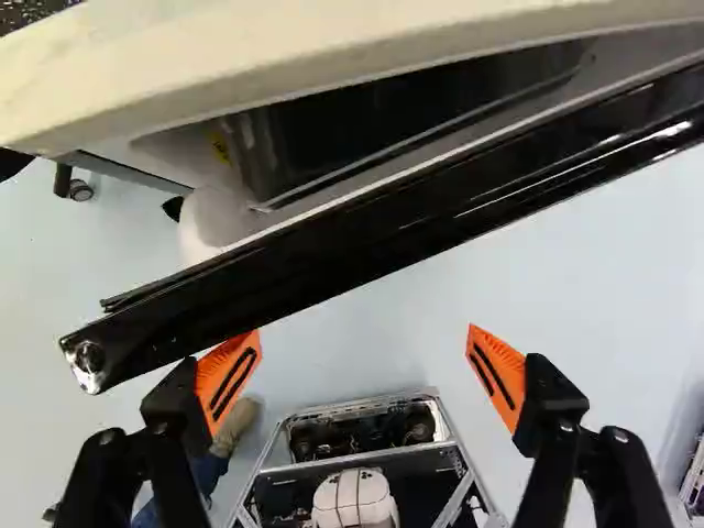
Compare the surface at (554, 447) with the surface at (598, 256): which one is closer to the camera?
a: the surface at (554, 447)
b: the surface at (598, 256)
a
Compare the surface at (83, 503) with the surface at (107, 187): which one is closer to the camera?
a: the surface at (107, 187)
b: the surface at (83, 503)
b
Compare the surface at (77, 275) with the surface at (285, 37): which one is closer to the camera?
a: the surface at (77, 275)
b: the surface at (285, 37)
b
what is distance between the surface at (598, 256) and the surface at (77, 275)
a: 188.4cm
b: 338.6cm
a
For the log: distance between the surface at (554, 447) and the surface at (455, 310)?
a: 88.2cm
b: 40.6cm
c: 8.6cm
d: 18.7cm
a
